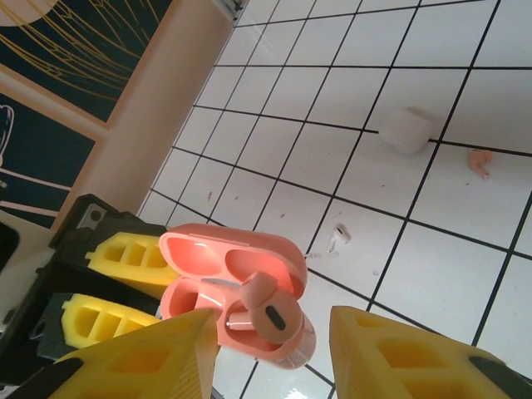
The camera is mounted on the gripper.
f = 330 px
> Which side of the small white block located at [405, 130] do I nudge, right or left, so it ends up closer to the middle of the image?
right
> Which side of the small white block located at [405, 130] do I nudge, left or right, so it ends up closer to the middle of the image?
right
